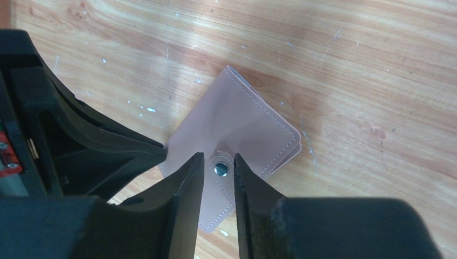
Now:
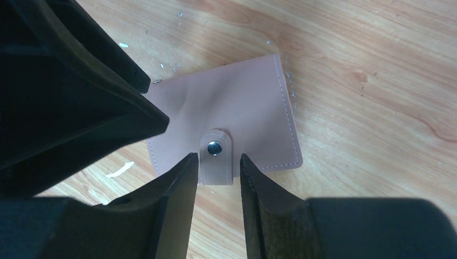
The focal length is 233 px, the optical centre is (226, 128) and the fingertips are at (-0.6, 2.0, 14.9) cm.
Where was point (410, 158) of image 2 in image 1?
[443, 215]
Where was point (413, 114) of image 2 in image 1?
[440, 169]
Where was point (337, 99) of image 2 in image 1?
[356, 155]
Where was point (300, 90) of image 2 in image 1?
[318, 147]
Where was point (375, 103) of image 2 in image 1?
[397, 159]
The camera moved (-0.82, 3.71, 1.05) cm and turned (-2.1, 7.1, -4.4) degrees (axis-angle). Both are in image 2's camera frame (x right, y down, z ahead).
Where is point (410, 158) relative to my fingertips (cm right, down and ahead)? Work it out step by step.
Match in image 1: (443, 215)
Lens distortion: small
Without the rotation = (443, 215) rotated by (2.1, -7.1, 4.4) degrees = (386, 211)
Shift in y = 211 - 158 = 53 px
Pixels from centre = 211 - 128 = 83 px
Depth = (focal length * move down - pixels from centre * move ahead) / shift = (233 * 3.71 - 83 * 1.05) / 53 = (864.43 - 87.15) / 53 = 777.28 / 53 = 14.7 cm
Right of the camera: about 11.8 cm
Down from the camera: about 2.0 cm
Offset = (right, down, depth) - fingertips = (11.8, 2.0, 14.7) - (-0.6, 2.0, 14.9) = (12.4, 0.0, -0.2) cm
Between the fingers? no
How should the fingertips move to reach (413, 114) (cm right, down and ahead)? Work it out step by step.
Match in image 1: (440, 169)
Lens distortion: small
Without the rotation = (440, 169) rotated by (2.1, -7.1, 4.4) degrees = (388, 170)
Shift in y = 170 - 114 = 56 px
Pixels from centre = 170 - 128 = 42 px
Depth = (focal length * move down - pixels from centre * move ahead) / shift = (233 * 3.71 - 42 * 1.05) / 56 = (864.43 - 44.1) / 56 = 820.33 / 56 = 14.6 cm
Right of the camera: about 11.9 cm
Down from the camera: about -0.9 cm
Offset = (right, down, depth) - fingertips = (11.9, -0.9, 14.6) - (-0.6, 2.0, 14.9) = (12.5, -2.9, -0.3) cm
Between the fingers? no
